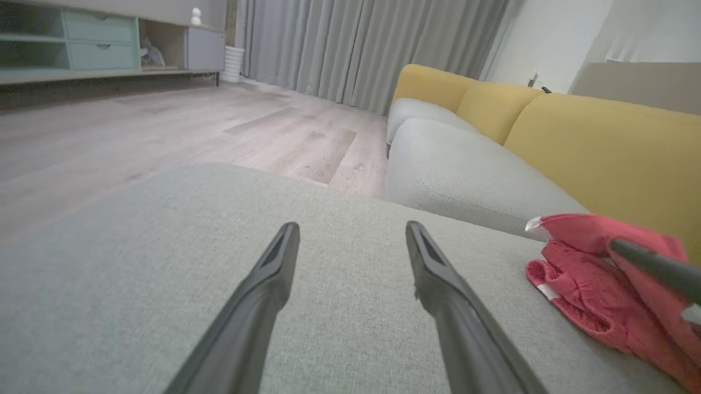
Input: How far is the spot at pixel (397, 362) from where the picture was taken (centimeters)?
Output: 18.2
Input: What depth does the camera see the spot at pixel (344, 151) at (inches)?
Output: 71.0
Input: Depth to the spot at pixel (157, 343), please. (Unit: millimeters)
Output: 161
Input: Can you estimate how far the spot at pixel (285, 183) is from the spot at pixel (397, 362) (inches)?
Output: 11.6
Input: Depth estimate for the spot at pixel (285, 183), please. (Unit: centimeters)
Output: 40.3
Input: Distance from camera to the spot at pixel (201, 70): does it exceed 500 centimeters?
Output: No
